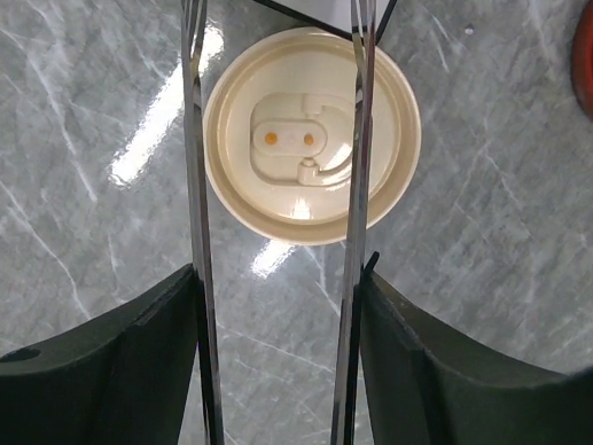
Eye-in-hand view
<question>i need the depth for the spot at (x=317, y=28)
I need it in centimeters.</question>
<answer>21.5</answer>
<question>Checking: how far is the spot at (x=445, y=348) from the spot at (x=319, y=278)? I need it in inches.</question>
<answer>8.3</answer>
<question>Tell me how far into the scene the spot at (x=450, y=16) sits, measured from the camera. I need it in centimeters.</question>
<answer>23.6</answer>
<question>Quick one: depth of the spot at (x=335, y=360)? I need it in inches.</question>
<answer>12.6</answer>
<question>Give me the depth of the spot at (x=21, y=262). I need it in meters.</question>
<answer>0.273</answer>
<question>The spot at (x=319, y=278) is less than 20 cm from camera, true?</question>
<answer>No.</answer>
